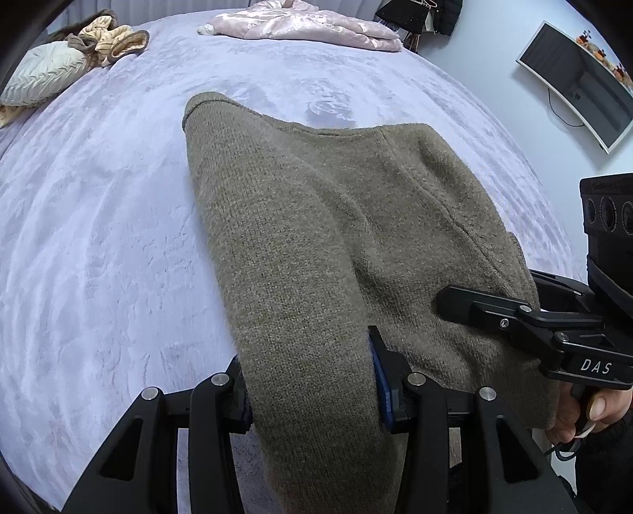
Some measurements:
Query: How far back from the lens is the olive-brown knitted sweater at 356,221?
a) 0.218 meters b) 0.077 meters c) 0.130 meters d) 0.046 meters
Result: c
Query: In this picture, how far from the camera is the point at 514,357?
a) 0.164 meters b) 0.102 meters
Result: b
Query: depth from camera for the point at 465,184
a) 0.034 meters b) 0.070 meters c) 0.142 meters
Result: c
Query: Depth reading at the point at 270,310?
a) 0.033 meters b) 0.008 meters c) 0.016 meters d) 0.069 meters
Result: d
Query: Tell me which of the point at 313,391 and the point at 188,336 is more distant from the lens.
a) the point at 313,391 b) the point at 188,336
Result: b
